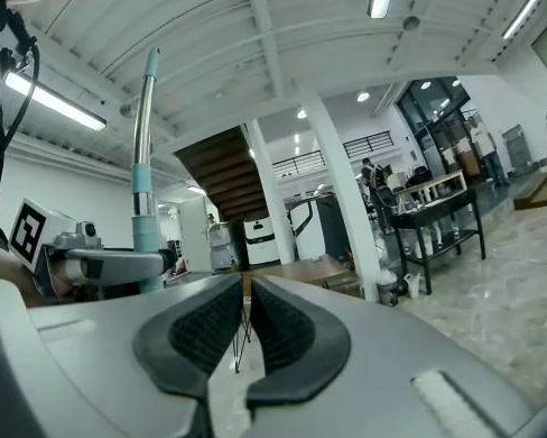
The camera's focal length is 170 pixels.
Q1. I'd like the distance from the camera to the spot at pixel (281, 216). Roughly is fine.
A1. 7 feet

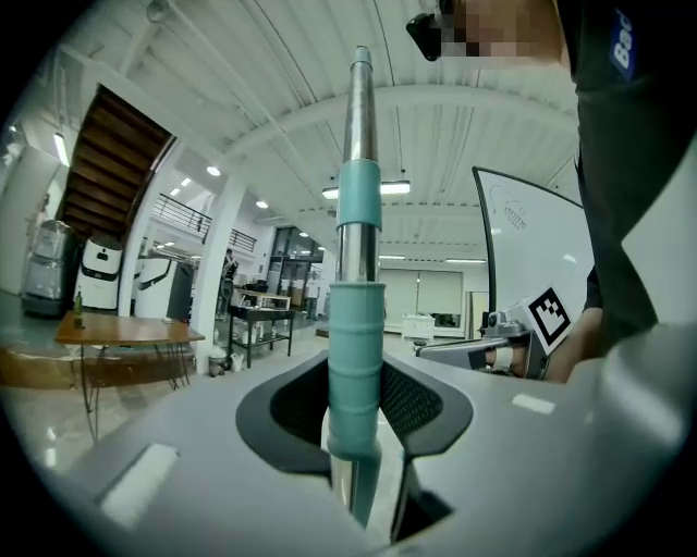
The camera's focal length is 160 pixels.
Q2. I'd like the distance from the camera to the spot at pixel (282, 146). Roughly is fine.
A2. 5 feet

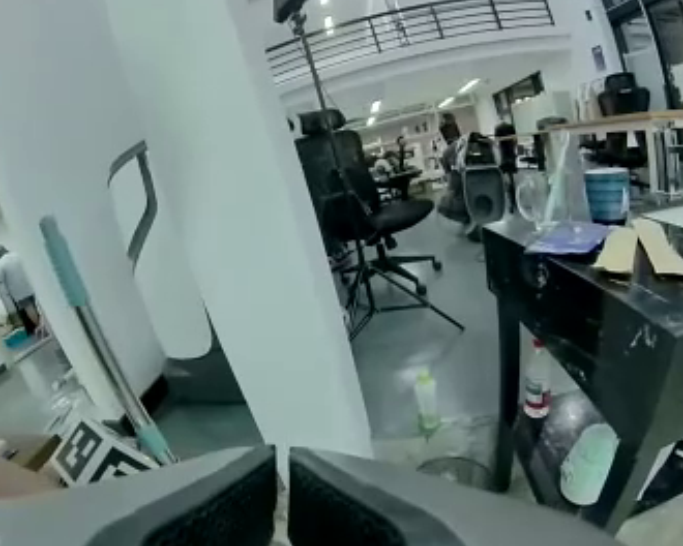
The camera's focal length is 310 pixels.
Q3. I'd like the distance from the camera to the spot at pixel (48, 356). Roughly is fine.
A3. 7 feet

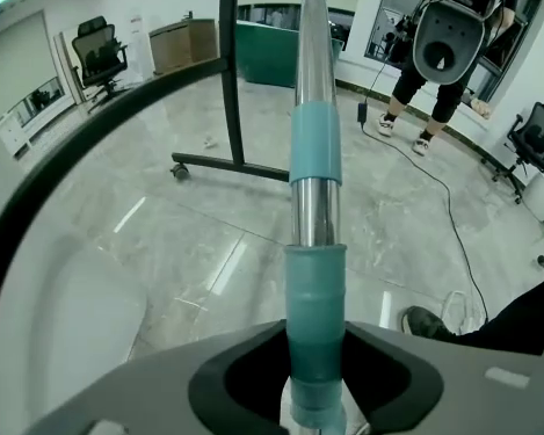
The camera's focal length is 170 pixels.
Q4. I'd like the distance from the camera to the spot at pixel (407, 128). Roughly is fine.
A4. 4 feet

